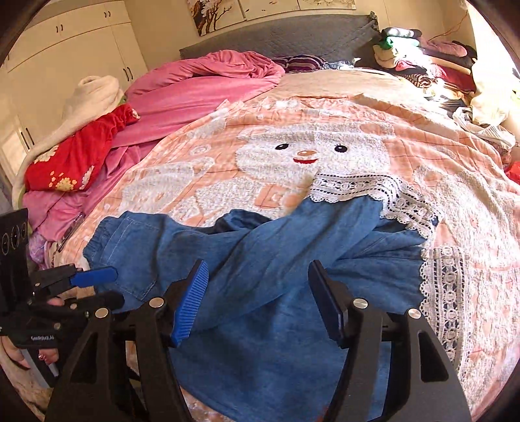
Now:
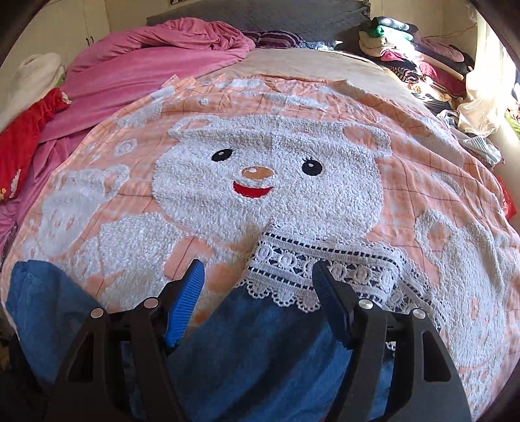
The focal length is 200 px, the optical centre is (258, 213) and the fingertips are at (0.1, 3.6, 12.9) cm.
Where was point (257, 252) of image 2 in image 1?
[314, 182]
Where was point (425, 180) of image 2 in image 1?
[420, 149]
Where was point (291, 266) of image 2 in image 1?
[334, 186]
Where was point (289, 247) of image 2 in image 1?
[331, 178]
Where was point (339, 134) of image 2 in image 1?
[357, 129]
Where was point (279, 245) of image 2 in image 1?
[326, 178]
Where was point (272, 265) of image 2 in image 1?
[323, 186]
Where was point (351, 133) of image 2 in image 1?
[365, 128]
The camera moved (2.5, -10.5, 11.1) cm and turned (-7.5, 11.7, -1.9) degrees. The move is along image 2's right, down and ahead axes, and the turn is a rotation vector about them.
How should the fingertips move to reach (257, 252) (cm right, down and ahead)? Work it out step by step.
In image 1: (314, 182)
Lens distortion: small
Corrected for the turn = (314, 182) rotated by (7.5, -11.7, 1.9) degrees = (274, 157)
Shift in y = 157 - 252 = -95 px
Pixels from centre = 157 - 213 = -56 px
Depth = (focal length * move down - pixels from centre * move ahead) / shift = (200 * (-10.5) - (-56) * 11.1) / (-95) = (-2100 - (-621.6)) / (-95) = -1478.4 / (-95) = 15.6 cm
Right of the camera = (x - centre x) * depth / focal length = (257 - 258) * 15.6 / 200 = -0.1 cm
Down from the camera = (y - centre y) * depth / focal length = (252 - 213) * 15.6 / 200 = 3.0 cm
From the fingertips = (right, down, depth) - fingertips = (-0.1, 3.0, 15.6) - (0.1, 3.6, 12.9) = (-0.2, -0.6, 2.7) cm
Would closing now pinch that exact spot? no
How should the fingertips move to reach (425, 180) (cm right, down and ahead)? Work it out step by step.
In image 1: (420, 149)
Lens distortion: too large to triangulate
Depth by eye: about 20.1 cm
Right of the camera: about 23.2 cm
Down from the camera: about -4.6 cm
From the fingertips = (right, down, depth) - fingertips = (23.2, -4.6, 20.1) - (0.1, 3.6, 12.9) = (23.1, -8.2, 7.2) cm
Would closing now pinch that exact spot? no
